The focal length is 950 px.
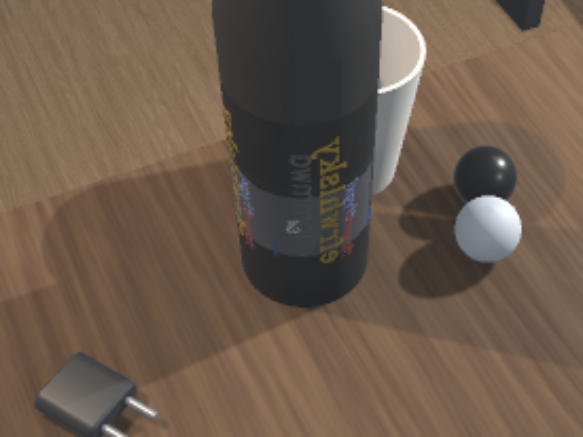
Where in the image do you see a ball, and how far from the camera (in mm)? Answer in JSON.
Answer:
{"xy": [488, 230], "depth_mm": 545}

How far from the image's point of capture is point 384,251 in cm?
58.1

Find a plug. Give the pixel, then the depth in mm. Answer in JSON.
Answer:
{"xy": [90, 399], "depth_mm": 507}

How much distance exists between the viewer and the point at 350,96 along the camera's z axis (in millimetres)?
436

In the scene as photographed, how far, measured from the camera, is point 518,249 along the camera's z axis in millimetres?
579

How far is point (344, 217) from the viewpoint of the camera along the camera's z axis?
502mm

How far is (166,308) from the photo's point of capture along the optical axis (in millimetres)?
559
